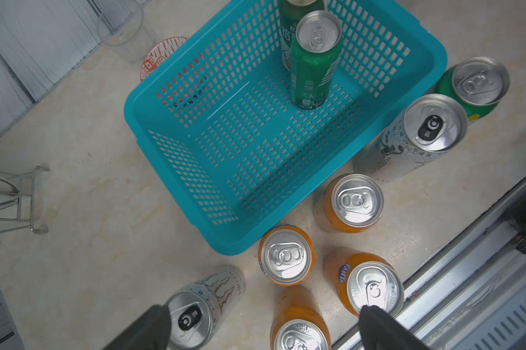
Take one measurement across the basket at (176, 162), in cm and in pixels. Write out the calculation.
Physical size ~ 26.7 cm
Edge pixels: (212, 17), (343, 164)
Apparent size = sqrt((343 - 212)**2 + (164 - 17)**2) = 197 px
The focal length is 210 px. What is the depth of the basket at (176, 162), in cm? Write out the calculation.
Distance = focal length * physical size / apparent size = 210 * 26.7 / 197 = 28.5 cm
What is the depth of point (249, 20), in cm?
31.3
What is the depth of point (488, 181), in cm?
30.6
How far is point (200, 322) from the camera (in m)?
0.194
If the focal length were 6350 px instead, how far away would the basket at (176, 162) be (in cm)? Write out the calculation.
Distance = focal length * physical size / apparent size = 6350 * 26.7 / 197 = 860.6 cm
